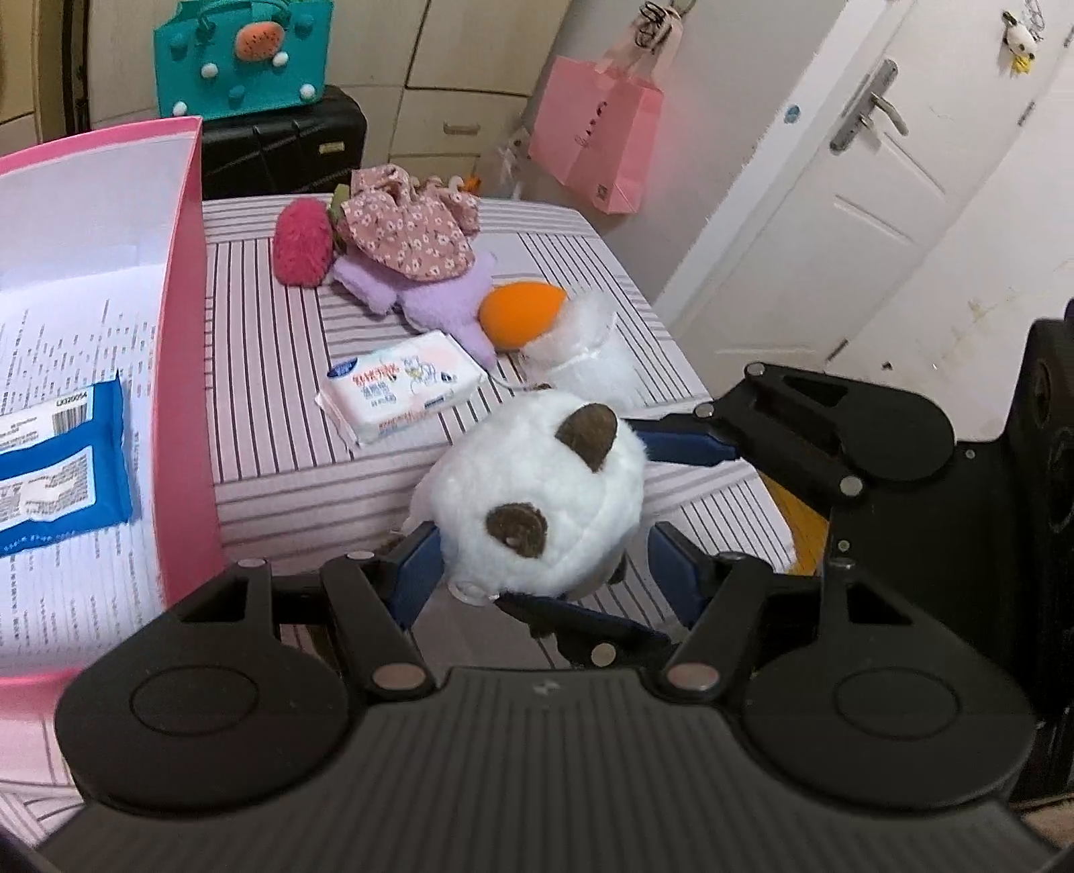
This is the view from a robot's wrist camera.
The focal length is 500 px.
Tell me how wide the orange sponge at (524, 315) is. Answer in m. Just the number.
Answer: 0.038
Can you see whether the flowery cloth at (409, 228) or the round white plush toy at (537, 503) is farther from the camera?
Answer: flowery cloth
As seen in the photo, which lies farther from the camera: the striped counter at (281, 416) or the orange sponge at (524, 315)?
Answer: orange sponge
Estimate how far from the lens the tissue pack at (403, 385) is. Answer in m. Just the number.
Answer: 0.258
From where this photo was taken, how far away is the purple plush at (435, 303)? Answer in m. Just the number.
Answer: 0.293
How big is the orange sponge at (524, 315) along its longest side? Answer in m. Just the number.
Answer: 0.053
